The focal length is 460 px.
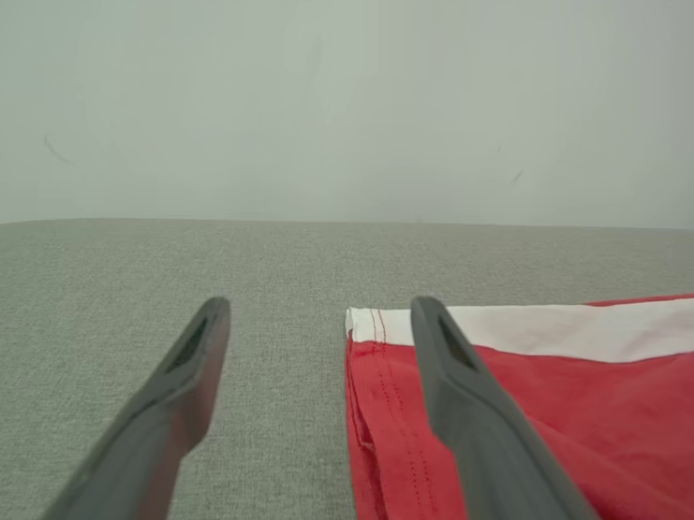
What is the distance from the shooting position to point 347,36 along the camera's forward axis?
48.0cm

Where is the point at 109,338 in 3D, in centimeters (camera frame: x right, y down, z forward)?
(-12.9, 4.2, 24.6)

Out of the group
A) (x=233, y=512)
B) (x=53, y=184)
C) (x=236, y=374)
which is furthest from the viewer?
(x=53, y=184)

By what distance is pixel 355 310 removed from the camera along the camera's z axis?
261mm

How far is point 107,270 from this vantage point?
0.310m

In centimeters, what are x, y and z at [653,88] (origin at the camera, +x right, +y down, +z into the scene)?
(34.0, -19.1, 54.5)

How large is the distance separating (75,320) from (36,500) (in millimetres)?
116

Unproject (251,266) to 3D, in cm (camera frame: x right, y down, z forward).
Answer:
(-6.7, 0.4, 32.4)

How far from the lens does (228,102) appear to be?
1.603 ft

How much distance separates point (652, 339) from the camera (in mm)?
250

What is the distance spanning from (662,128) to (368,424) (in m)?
0.557

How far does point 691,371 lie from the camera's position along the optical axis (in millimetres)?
225

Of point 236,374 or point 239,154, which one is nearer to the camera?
point 236,374

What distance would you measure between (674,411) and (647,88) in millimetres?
465

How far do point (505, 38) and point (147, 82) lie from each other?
1.218 feet

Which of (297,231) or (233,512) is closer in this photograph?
(233,512)

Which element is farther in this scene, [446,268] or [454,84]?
[454,84]

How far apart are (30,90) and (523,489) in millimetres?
553

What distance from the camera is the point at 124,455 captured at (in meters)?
0.066

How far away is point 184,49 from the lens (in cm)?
46.0

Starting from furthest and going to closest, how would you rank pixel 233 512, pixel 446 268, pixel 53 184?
1. pixel 53 184
2. pixel 446 268
3. pixel 233 512

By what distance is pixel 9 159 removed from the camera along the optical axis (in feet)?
1.558

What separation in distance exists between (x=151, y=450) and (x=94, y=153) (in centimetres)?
50.4
